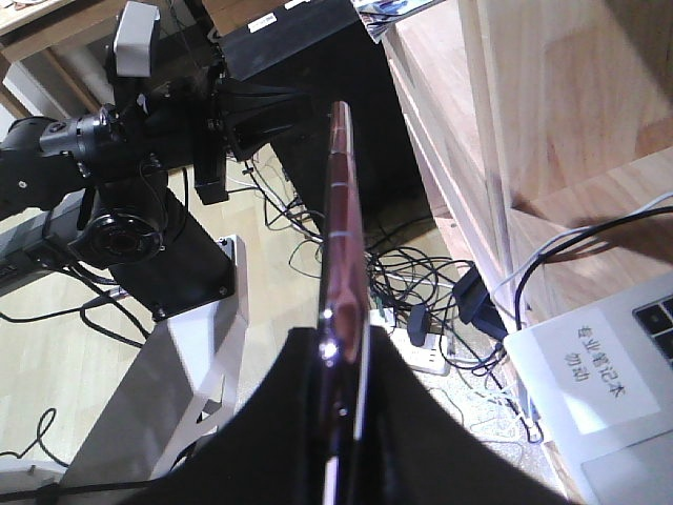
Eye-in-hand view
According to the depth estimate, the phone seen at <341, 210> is 12.5 cm from the camera.
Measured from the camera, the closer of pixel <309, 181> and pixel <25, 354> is pixel <309, 181>.
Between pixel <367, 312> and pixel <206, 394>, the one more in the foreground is pixel <367, 312>.
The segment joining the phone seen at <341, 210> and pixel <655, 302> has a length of 33.2 cm.
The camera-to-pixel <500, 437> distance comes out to 108.2 cm.
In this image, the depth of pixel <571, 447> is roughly 33.0 cm.
